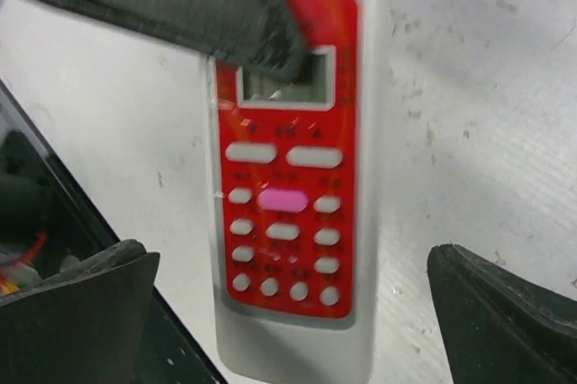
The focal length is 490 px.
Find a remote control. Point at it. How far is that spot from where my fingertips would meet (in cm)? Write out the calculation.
Where the fingertips would meet: at (289, 252), depth ≈ 14.9 cm
Remote control: at (293, 204), depth ≈ 14.0 cm
Forward = object depth - fingertip depth = 14.0 - 14.9 = -0.9 cm
Right of the fingertips ≈ 0.1 cm
Down from the fingertips ≈ -1.5 cm
Straight-line distance = sqrt(forward^2 + right^2 + down^2) = sqrt((-0.9)^2 + 0.1^2 + (-1.5)^2) = 1.8 cm
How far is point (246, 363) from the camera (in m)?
0.162
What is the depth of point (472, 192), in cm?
26.5
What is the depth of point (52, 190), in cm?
44.7
